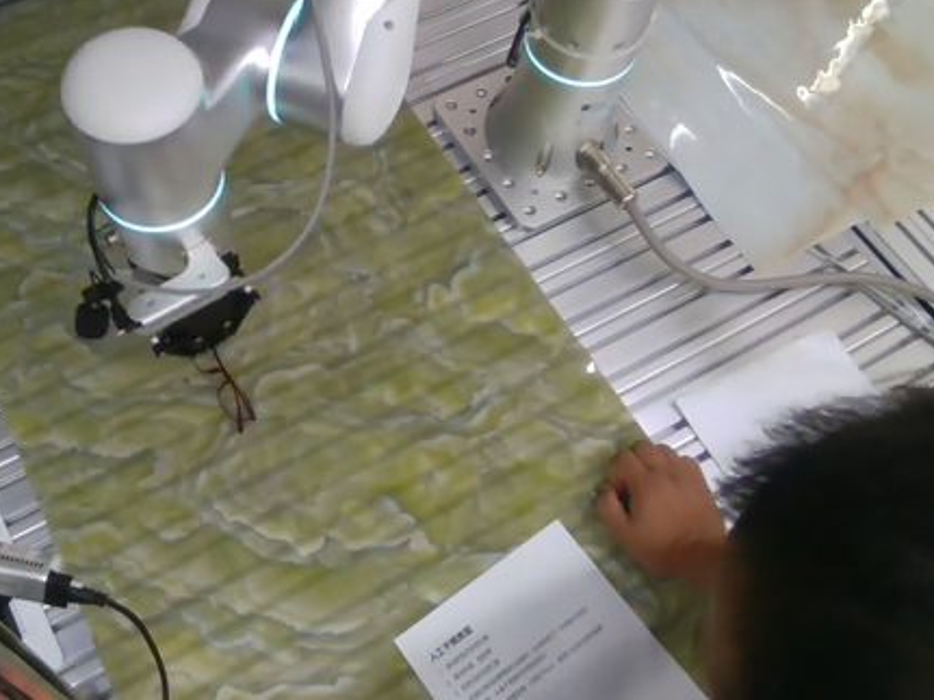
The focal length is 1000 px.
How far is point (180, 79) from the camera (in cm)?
64.4
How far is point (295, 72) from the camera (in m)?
0.72
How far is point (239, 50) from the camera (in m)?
0.70
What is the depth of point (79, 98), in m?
0.64
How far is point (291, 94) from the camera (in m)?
0.73
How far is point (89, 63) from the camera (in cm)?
63.5
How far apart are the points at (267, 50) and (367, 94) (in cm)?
7.8
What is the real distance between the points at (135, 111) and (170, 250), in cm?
16.9
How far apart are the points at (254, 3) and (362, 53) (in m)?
0.09
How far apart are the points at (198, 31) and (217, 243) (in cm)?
18.8
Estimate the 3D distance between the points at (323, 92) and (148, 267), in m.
0.21
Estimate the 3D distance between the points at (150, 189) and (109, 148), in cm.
5.0
